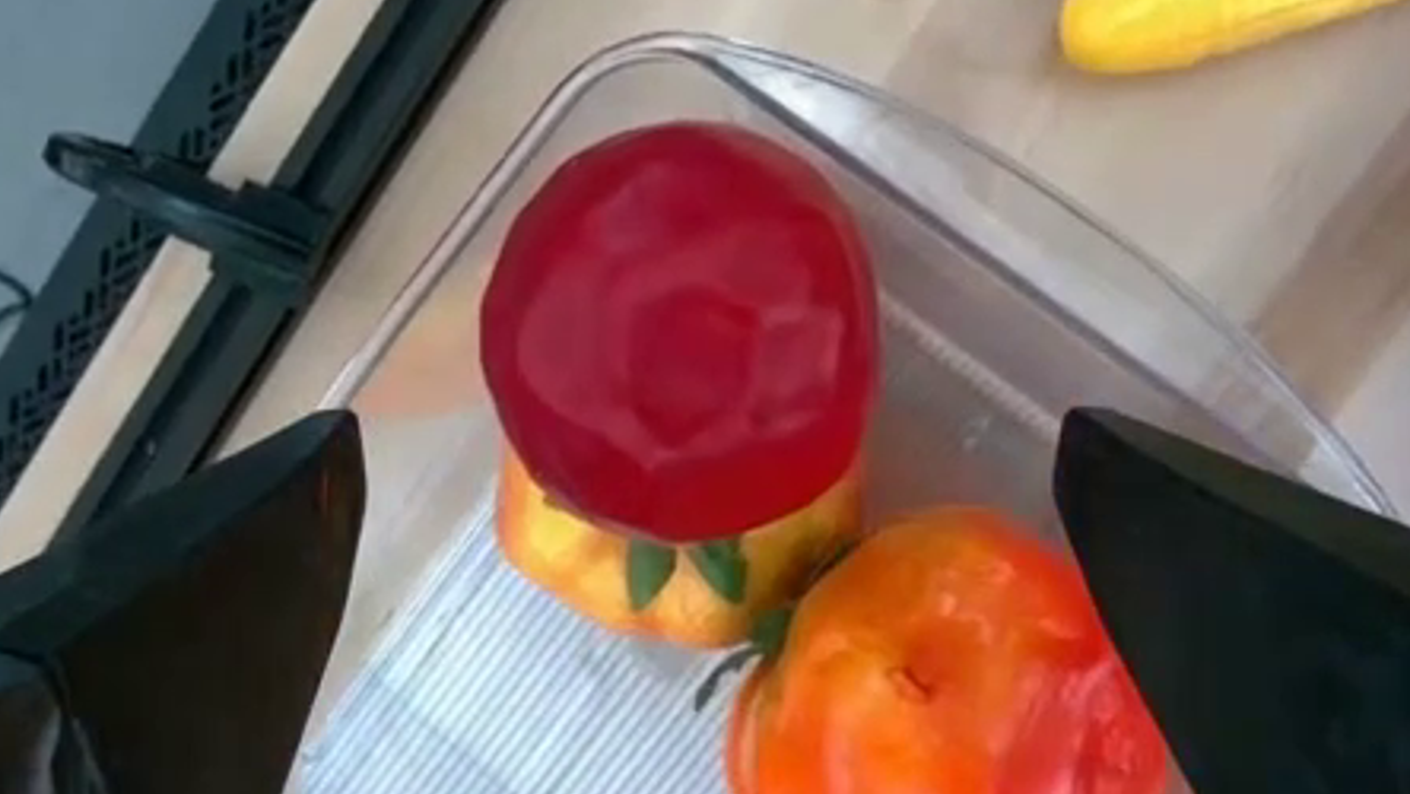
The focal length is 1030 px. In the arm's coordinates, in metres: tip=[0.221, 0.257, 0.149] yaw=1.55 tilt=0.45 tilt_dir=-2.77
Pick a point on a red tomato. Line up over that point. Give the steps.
Red tomato: at (678, 328)
Going straight down, the gripper lands at: (739, 435)
Offset right in the image ≈ -0.008 m
Offset up in the image ≈ 0.015 m
Image right, in the arm's axes = (cos(yaw), sin(yaw)) = (cos(1.55), sin(1.55)) = (0.021, 1.000)
Image up, in the arm's axes = (-sin(yaw), cos(yaw)) = (-1.000, 0.021)
Move = offset right · image right + offset up · image up = -0.008 · (0.021, 1.000) + 0.015 · (-1.000, 0.021) = (-0.015, -0.008) m
Goal = tip + move = (0.221, 0.257) + (-0.015, -0.008) = (0.206, 0.249) m
Length of the move = √((-0.015)² + (-0.008)²) = 0.017 m
Lined up before the move (within 0.02 m)? 0.017 < 0.02, so yes
